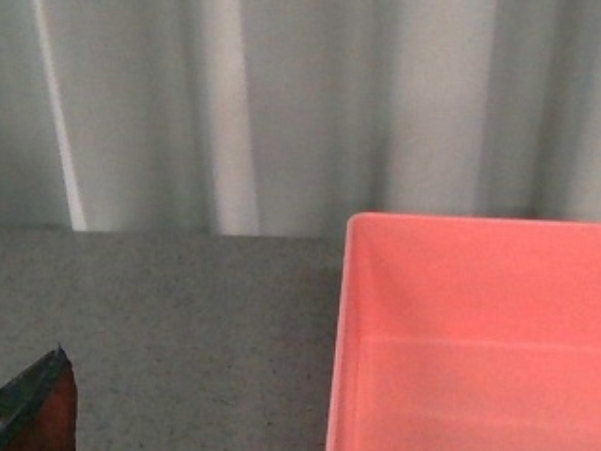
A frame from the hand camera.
Can you tell how far the point at (516, 288) is from the camera?

53.1 cm

Please report the distance between the lens and the point at (400, 205).

68.8 cm

Give the depth of the point at (141, 283) relative to the camera.

63.5 cm

From this vantage point, how far off is the point at (124, 372)?

54.2 cm

distance from camera to the point at (122, 19)?

62.3 cm

Guess how far the point at (497, 90) is from the lens.

62.6 cm

Distance of the point at (0, 120) from the lens?

69.2 cm

If I drew a straight line from the point at (124, 372) to the point at (122, 19), how long would it be?

28.7 cm

